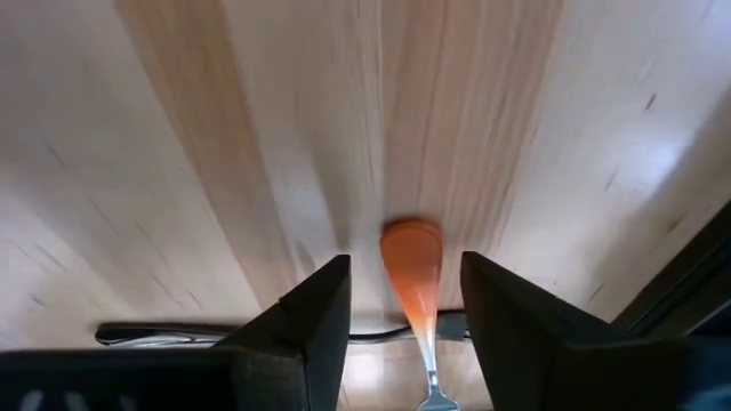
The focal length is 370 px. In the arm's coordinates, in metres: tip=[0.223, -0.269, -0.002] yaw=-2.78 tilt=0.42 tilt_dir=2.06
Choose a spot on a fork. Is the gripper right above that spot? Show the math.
Fork: pixel (415, 274)
Going straight down, the gripper lands at: (407, 267)
Offset right in the picture ≈ 0.002 m
Offset up in the picture ≈ -0.003 m
Picture right, in the arm's axes = (cos(yaw), sin(yaw)) = (cos(-2.78), sin(-2.78)) = (-0.935, -0.354)
Picture up, in the arm's axes = (-sin(yaw), cos(yaw)) = (0.354, -0.935)
Move = offset right × picture right + offset up × picture up = 0.002 × (-0.935, -0.354) + (-0.003) × (0.354, -0.935) = (-0.003, 0.002) m
Goal = tip + move = (0.223, -0.269) + (-0.003, 0.002) = (0.220, -0.267) m
Length of the move = √((-0.003)² + 0.002²) = 0.004 m
Lined up (within 0.02 m)? 0.004 < 0.02, so yes
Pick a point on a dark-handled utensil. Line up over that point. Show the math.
Dark-handled utensil: pixel (171, 333)
Going straight down, the gripper lands at: (407, 267)
Offset right in the picture ≈ -0.090 m
Offset up in the picture ≈ -0.049 m
Picture right, in the arm's axes = (cos(yaw), sin(yaw)) = (cos(-2.78), sin(-2.78)) = (-0.935, -0.354)
Picture up, in the arm's axes = (-sin(yaw), cos(yaw)) = (0.354, -0.935)
Move = offset right × picture right + offset up × picture up = -0.090 × (-0.935, -0.354) + (-0.049) × (0.354, -0.935) = (0.067, 0.078) m
Goal = tip + move = (0.223, -0.269) + (0.067, 0.078) = (0.290, -0.191) m
Length of the move = √(0.067² + 0.078²) = 0.103 m
Lined up before the move (within 0.02 m)? 0.103 ≥ 0.02, so no
